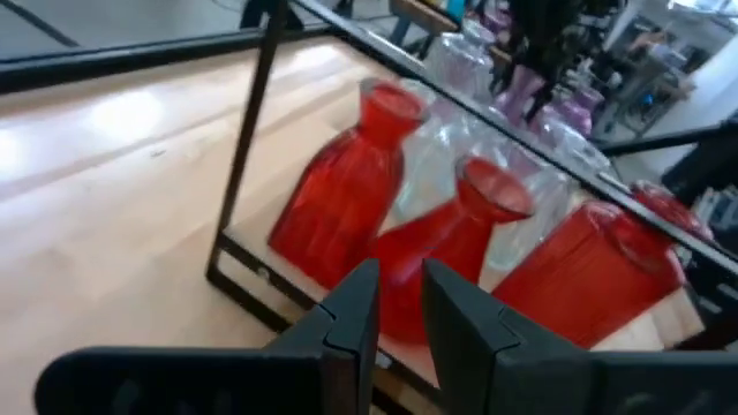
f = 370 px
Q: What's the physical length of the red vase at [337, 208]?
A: The longest measurement of the red vase at [337, 208] is around 11.7 centimeters.
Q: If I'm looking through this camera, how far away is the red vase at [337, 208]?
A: The red vase at [337, 208] appears at a camera distance of 19.8 centimeters.
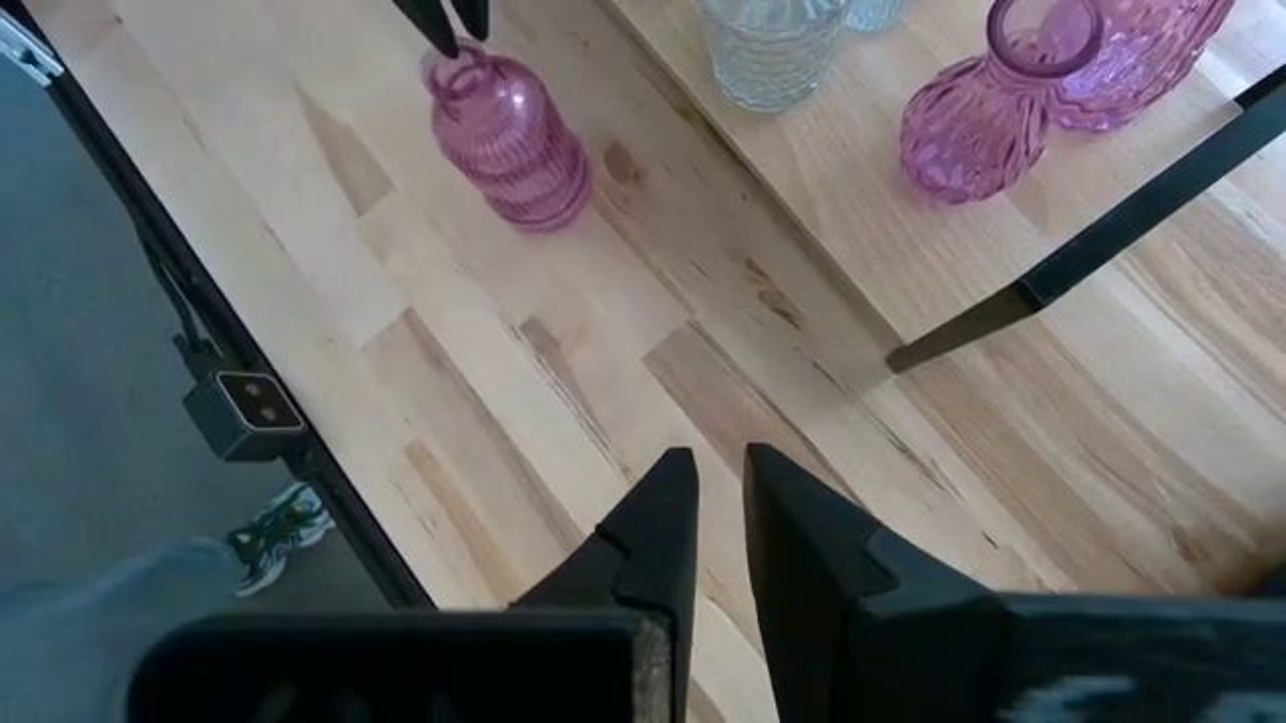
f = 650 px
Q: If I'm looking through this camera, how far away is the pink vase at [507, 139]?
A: The pink vase at [507, 139] appears at a camera distance of 30.1 centimeters.
